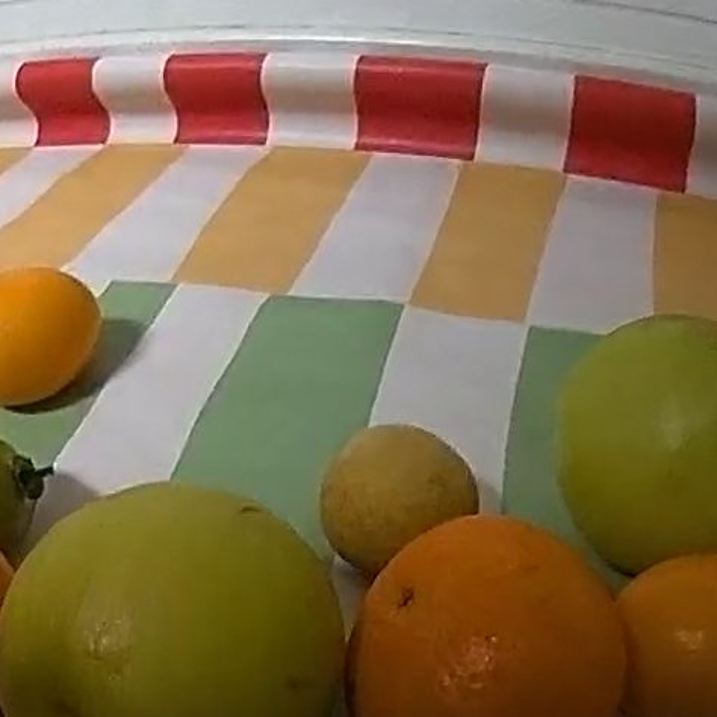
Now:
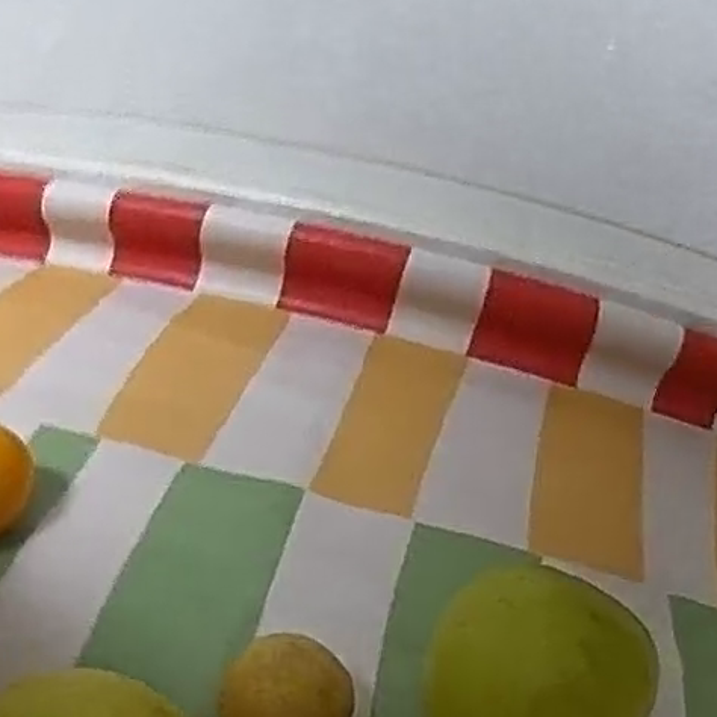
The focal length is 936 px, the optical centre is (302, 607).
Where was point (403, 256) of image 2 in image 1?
[478, 73]
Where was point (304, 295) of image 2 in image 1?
[383, 132]
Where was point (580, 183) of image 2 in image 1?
out of view
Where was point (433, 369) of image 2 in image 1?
[530, 188]
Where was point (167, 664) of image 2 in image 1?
[261, 488]
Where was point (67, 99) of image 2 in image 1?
out of view
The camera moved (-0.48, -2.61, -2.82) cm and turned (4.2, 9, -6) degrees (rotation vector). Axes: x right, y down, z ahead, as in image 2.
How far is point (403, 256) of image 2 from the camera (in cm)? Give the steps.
Same point in image 1: (478, 73)
Lens distortion: too large to triangulate
Depth by eye ~ 32.4 cm
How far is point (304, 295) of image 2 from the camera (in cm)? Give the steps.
Same point in image 1: (383, 132)
Lens distortion: too large to triangulate
Depth by eye ~ 34.6 cm
